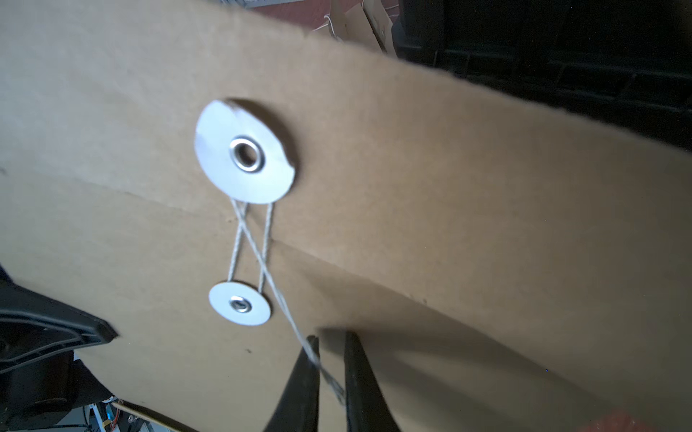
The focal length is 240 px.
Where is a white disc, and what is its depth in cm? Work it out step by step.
Location: (231, 296)
Opposite edges: (211, 289), (268, 318)
Size in the image = sqrt((268 - 211)^2 + (318 - 289)^2) = 64 px
Actual size: about 2.5 cm
Depth = focal length * actual size / size in the image = 240 * 2.5 / 64 = 9.4 cm
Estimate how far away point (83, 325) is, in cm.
12.3
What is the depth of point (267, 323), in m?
0.103
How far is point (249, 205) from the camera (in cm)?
6.9
